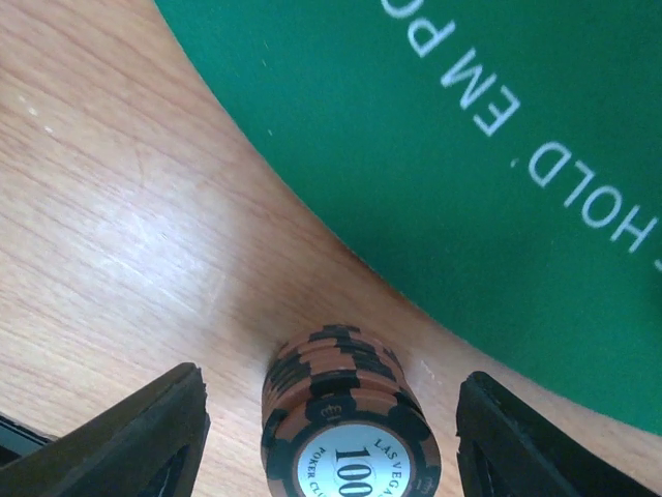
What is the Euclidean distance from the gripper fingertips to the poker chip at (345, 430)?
Around 0.013 metres to the poker chip at (345, 430).

